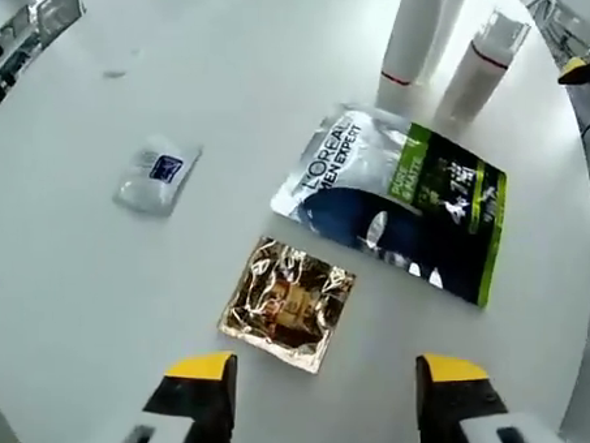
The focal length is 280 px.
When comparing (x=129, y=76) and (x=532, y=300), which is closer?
(x=532, y=300)

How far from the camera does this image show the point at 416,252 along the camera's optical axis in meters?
0.159

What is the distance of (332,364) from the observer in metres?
0.141

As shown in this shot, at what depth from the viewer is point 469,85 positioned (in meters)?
0.149

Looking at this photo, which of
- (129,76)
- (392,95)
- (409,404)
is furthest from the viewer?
(129,76)

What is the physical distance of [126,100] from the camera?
0.232m

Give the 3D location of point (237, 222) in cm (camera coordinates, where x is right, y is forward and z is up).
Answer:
(-3.7, 17.5, 0.0)

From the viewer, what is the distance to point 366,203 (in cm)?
17.1

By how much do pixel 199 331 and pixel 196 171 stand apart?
111 mm

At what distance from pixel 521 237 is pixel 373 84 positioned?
0.182 meters

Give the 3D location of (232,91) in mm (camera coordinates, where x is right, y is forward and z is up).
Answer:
(-57, 220, 114)

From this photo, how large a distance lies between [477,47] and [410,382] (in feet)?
0.717

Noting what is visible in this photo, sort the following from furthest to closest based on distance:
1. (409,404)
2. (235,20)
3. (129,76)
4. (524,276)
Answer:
(235,20) > (129,76) > (524,276) > (409,404)

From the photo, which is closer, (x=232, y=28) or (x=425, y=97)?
(x=425, y=97)

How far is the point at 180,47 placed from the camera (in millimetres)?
262

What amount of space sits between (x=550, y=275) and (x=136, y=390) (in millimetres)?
323

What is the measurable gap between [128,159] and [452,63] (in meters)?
0.345

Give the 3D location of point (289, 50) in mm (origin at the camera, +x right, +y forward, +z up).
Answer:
(-9, 242, 175)

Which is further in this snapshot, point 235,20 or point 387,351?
point 235,20

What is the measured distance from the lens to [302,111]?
0.207 m

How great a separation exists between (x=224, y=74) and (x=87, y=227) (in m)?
0.183

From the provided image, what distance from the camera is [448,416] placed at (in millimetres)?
58

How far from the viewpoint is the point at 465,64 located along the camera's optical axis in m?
0.140
